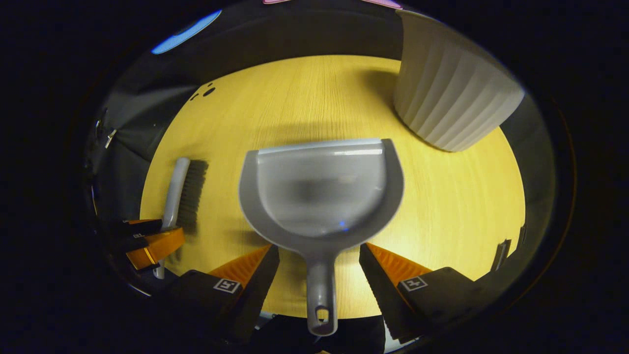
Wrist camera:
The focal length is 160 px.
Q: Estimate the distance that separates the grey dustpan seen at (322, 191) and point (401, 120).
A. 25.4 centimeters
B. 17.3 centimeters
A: B.
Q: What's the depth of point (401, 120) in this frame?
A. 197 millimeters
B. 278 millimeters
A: A.
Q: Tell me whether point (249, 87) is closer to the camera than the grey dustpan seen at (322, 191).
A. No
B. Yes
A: A.
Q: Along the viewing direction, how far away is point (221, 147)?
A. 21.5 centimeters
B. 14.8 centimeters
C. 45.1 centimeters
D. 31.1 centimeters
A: A.
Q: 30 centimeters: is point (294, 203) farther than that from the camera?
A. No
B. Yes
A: A.
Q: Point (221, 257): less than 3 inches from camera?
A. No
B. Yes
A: A.
